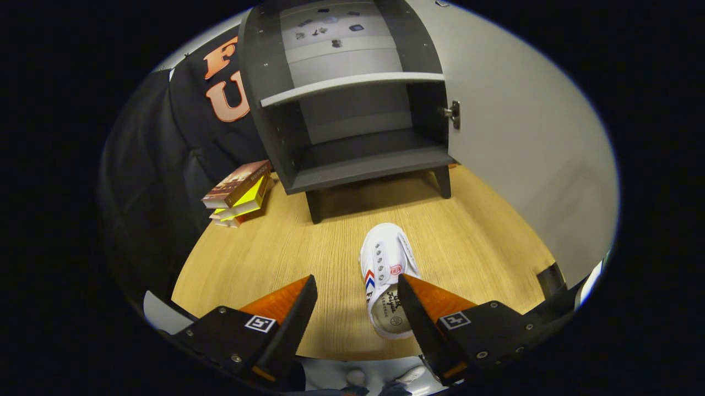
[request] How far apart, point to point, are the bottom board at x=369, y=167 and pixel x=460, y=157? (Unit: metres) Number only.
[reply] 0.193
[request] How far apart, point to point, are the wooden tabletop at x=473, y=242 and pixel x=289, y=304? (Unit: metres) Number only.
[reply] 0.349
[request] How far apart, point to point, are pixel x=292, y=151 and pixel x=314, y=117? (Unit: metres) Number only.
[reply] 0.256
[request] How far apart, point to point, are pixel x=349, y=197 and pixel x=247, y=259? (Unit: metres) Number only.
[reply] 0.337
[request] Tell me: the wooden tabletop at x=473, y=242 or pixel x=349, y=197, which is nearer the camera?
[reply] wooden tabletop at x=473, y=242
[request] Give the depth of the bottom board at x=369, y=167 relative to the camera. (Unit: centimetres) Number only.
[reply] 37.5
